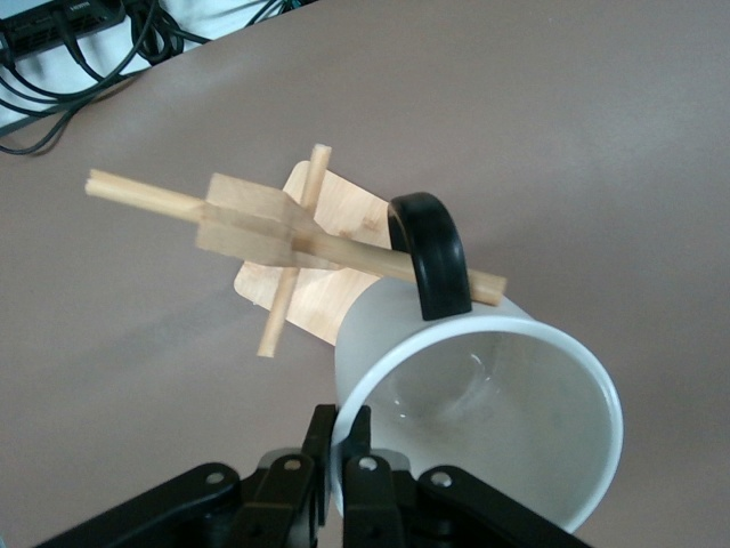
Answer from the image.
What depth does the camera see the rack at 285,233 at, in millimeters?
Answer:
147 mm
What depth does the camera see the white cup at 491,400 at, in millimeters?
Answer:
214 mm
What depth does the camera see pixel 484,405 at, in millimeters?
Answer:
215 mm
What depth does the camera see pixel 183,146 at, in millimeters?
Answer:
483 mm
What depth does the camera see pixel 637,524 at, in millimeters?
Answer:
487 mm
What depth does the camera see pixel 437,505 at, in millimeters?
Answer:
104 mm
